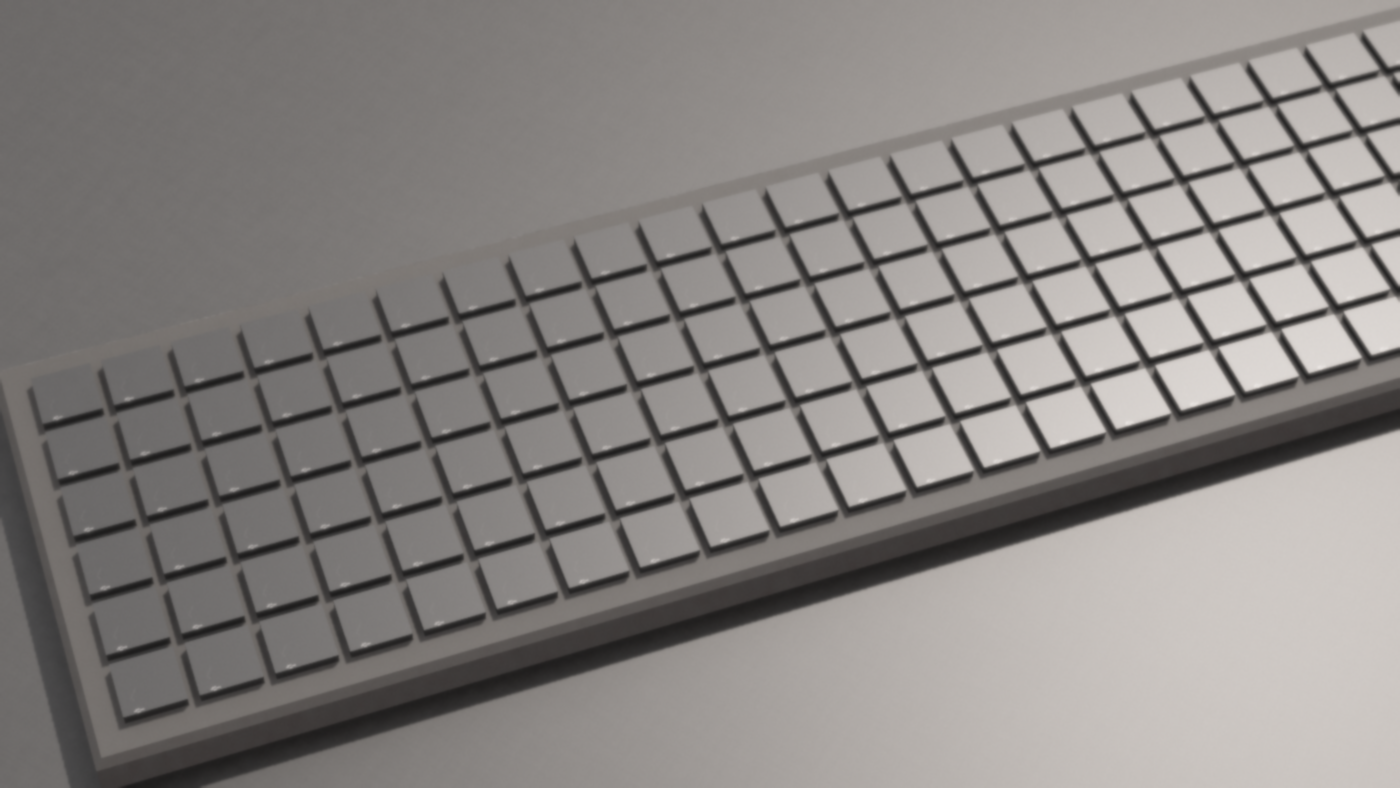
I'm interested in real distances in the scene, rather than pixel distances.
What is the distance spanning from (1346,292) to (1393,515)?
0.066 metres

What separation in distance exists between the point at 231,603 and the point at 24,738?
6.1 centimetres

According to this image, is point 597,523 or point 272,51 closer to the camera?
point 597,523

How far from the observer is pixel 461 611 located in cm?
69.7

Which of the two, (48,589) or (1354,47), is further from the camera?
(1354,47)

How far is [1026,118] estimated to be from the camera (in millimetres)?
805

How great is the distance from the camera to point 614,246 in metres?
0.772

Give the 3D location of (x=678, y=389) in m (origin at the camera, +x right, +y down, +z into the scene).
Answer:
(-0.006, -0.001, 0.742)

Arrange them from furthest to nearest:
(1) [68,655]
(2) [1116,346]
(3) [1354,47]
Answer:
1. (3) [1354,47]
2. (2) [1116,346]
3. (1) [68,655]

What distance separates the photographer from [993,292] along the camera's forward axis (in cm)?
76.4

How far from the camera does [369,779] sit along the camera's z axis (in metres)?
0.687

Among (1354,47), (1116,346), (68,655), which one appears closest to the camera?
(68,655)

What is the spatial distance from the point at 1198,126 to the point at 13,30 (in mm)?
356

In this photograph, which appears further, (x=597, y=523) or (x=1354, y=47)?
(x=1354, y=47)

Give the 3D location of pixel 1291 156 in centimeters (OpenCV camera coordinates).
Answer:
(16.9, -6.8, 79.7)

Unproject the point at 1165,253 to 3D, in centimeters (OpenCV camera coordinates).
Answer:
(12.9, -3.9, 77.4)

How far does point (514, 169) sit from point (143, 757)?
22.1 centimetres

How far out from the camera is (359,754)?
691mm

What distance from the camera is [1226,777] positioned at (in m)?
0.691

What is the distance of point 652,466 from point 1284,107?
22.4 centimetres

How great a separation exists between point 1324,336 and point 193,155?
1.073ft

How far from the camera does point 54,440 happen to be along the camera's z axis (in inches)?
28.67

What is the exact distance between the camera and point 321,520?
0.714 meters
